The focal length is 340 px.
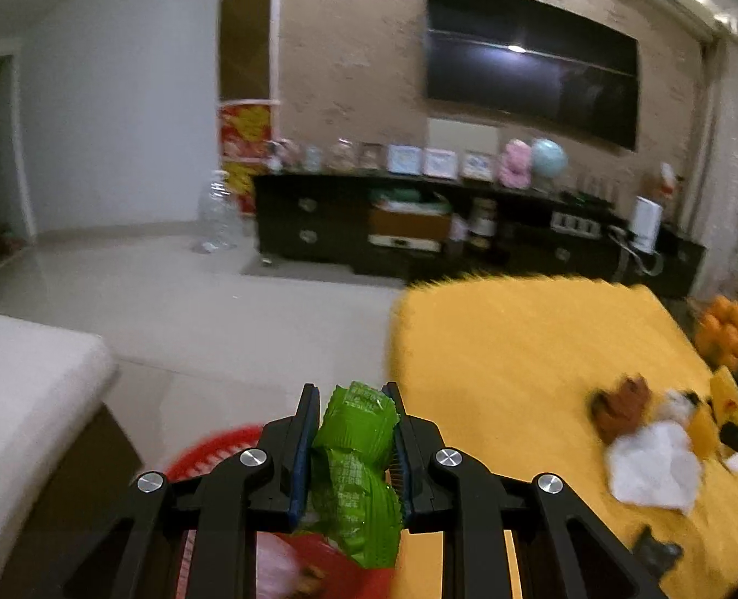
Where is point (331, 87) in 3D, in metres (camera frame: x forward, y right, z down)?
(1.476, -0.172, -1.091)

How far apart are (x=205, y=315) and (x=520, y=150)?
4.619ft

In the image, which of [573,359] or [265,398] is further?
[265,398]

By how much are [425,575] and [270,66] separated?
196.1 cm

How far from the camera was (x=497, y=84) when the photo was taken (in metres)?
1.282

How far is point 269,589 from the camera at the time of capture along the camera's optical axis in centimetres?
22.7

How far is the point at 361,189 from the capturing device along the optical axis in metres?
1.329

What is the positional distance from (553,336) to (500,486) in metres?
0.468

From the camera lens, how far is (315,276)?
57.53 inches

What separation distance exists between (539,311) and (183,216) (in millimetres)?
2116

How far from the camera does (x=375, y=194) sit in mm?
1387

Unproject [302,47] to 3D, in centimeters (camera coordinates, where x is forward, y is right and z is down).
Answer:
(136.6, -31.4, -131.4)

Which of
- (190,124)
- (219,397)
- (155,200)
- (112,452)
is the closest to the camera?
(112,452)

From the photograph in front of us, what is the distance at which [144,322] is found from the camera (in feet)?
3.603

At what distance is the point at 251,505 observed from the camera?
2.45 inches

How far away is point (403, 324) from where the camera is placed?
472mm

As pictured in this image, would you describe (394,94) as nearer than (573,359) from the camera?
No

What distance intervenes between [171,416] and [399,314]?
0.678 m

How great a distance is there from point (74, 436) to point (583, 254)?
5.551ft

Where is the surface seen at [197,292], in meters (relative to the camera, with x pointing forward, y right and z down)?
(1.304, -0.726, -0.033)

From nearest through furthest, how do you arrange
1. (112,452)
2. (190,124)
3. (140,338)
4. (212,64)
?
(112,452)
(140,338)
(212,64)
(190,124)

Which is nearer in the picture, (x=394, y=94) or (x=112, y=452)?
(x=112, y=452)

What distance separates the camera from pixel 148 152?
66.45 inches
